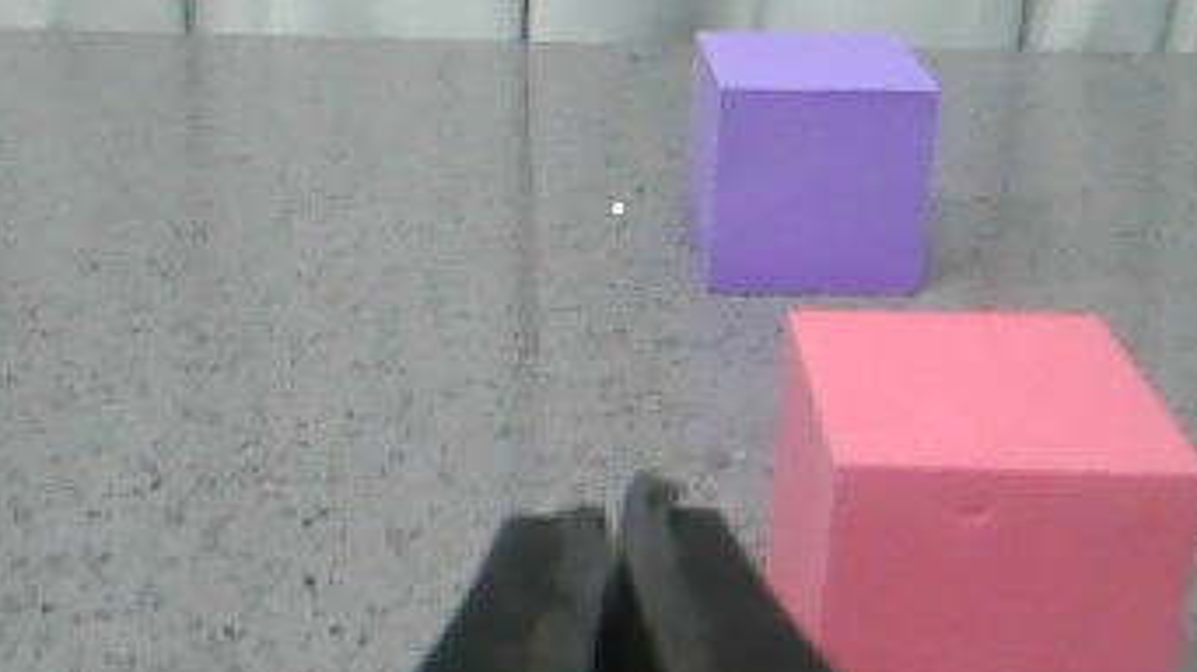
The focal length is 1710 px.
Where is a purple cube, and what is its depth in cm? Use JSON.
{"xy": [810, 159], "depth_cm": 46.5}
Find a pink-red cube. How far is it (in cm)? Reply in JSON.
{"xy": [988, 547], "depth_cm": 27.0}
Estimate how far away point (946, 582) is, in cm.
27.3
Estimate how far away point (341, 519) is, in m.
0.360
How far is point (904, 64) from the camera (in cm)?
48.1
